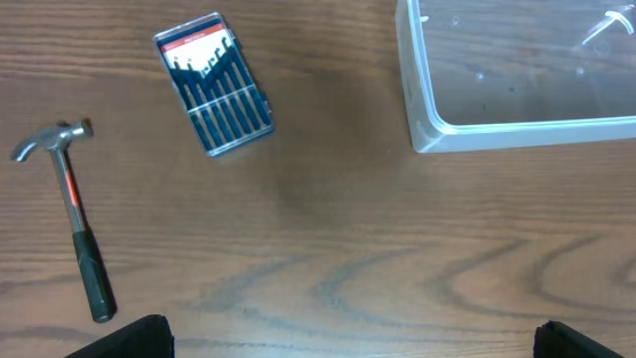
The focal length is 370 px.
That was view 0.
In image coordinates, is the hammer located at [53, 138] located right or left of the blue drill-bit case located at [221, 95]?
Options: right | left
left
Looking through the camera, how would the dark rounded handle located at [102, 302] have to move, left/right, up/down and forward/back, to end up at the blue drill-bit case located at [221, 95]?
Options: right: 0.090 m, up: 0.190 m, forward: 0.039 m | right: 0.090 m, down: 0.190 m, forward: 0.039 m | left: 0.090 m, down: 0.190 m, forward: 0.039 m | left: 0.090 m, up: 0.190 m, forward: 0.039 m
right: 0.090 m, up: 0.190 m, forward: 0.039 m
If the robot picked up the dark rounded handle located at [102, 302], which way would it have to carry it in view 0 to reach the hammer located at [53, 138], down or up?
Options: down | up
up
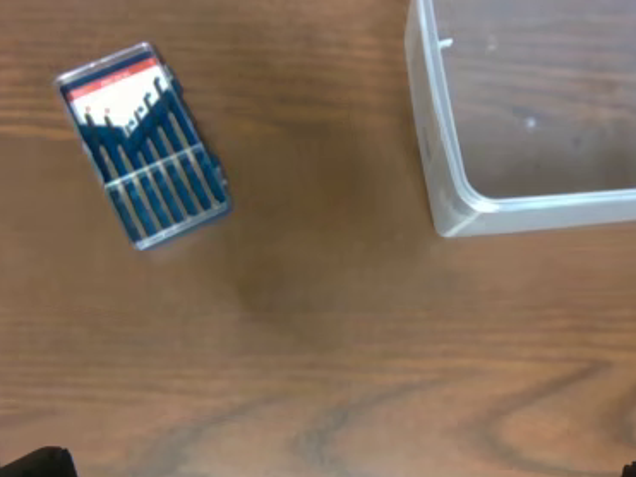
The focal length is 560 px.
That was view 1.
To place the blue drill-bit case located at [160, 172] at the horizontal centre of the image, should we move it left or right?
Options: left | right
right
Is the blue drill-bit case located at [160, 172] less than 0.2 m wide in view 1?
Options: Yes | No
Yes
